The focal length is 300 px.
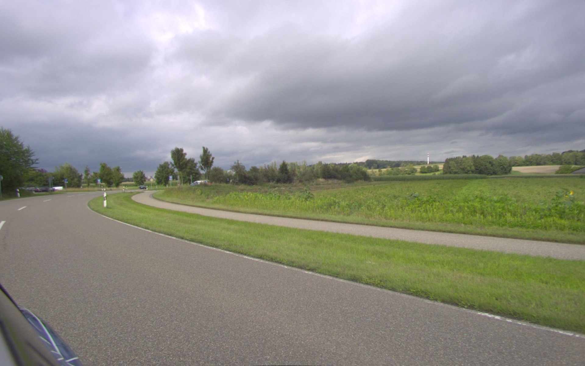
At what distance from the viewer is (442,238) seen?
850cm

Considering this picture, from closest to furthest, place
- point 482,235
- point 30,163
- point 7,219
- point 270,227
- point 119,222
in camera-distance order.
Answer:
point 482,235 → point 270,227 → point 119,222 → point 7,219 → point 30,163

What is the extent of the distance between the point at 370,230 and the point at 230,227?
5.15 metres

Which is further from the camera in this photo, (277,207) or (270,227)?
(277,207)

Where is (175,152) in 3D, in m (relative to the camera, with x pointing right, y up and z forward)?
(-19.08, 4.78, 51.61)

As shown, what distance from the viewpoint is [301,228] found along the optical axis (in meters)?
11.3

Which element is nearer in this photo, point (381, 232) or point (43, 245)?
point (43, 245)

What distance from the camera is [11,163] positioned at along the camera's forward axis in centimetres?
4357

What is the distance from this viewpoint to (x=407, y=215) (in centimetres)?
1184

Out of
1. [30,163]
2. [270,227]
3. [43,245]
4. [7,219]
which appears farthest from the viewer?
[30,163]

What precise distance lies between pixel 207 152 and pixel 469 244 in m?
56.2

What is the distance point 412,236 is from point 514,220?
3.46 metres

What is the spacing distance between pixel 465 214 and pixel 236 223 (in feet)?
29.5

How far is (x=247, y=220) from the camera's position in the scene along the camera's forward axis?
14.4m

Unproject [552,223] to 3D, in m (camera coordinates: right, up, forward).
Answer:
(7.82, -1.18, 8.97)

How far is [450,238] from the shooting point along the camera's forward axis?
8.76m

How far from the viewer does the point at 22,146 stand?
45340mm

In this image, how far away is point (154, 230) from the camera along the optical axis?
1053 centimetres

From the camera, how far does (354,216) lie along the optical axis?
1475 centimetres

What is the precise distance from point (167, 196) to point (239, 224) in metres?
30.4

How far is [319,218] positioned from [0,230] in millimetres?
12199

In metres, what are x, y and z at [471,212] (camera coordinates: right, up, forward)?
(6.96, -1.13, 11.52)

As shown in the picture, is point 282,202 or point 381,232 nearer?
point 381,232
